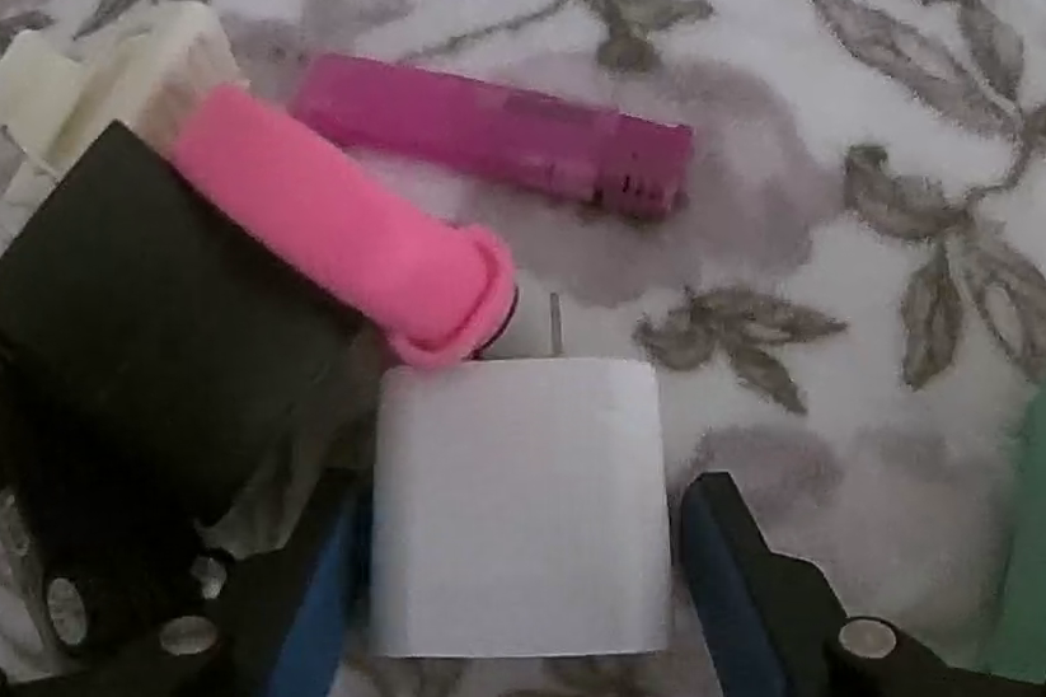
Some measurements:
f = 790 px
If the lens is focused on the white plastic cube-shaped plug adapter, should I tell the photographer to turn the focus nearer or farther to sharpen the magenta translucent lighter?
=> farther
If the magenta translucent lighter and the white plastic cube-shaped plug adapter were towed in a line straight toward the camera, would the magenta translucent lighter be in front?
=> no
